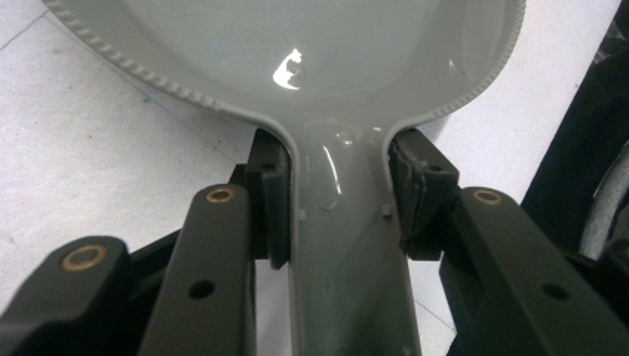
**I want to know how far point <73, 119> is from the camera.**
11.0 cm

**Give me the range from the camera to point <66, 200>.**
10.6 cm

**Is point <389, 235> nearer to the point the photo was taken from than point <301, 79>?**
Yep

**Can you tell if point <8, 209> is more than 19 cm away from the camera?**
Nope

**distance from camera to point <267, 316>?**
11.8 cm

**What is the depth value of point <516, 57>?**
16.7 cm

